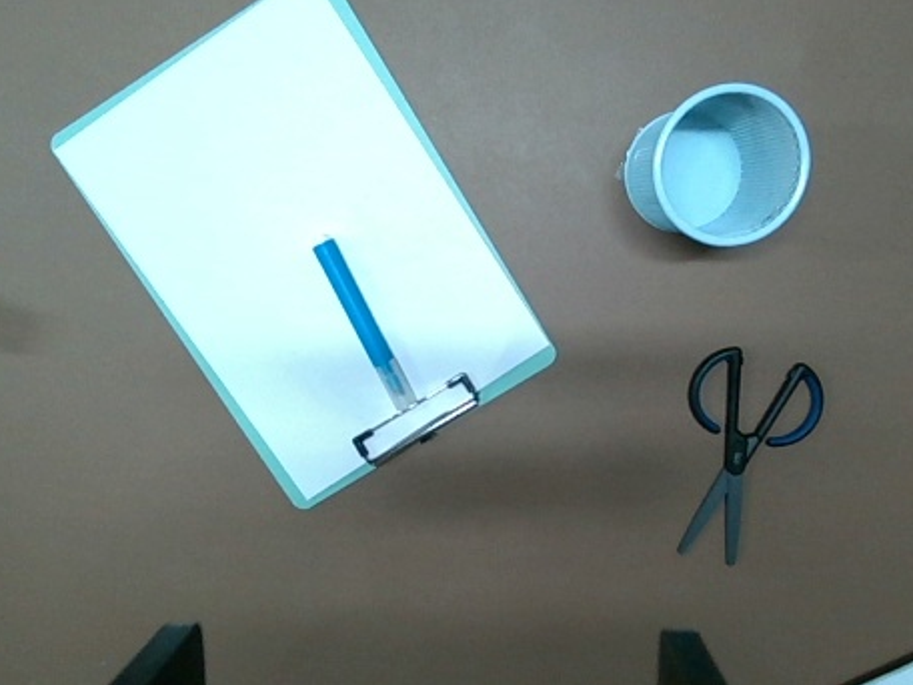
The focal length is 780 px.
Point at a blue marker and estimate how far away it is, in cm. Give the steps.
Pixel: (331, 259)
Edge pixels: (322, 244), (408, 407)
Apparent size = √((408 − 322)² + (407 − 244)²) = 184 px
Actual size ≈ 12.8 cm
Depth = focal length × actual size ÷ apparent size = 780 × 12.8 ÷ 184 = 54.3 cm
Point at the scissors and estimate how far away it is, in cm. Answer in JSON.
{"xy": [739, 445], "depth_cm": 56.3}
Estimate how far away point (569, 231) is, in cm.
53.8
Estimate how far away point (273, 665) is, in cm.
59.3
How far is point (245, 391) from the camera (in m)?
0.55
